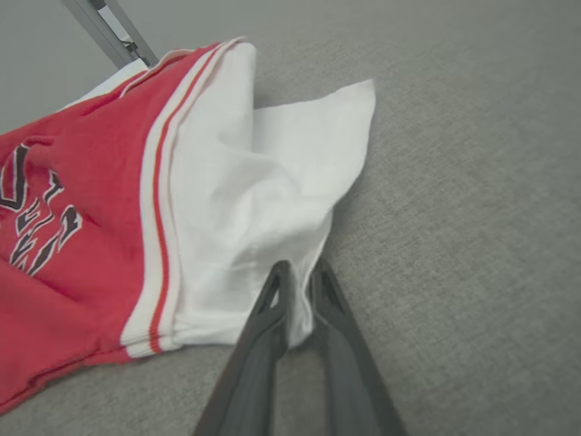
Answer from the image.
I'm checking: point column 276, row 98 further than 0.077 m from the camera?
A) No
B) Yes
B
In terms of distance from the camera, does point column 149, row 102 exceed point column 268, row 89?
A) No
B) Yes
A
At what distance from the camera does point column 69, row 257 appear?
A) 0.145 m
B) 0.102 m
A
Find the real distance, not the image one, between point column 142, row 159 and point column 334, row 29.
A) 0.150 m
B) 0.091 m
A
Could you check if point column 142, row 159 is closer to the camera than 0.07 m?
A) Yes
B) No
B
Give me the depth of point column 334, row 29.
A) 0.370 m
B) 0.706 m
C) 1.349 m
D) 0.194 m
D
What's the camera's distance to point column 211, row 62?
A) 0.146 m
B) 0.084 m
A
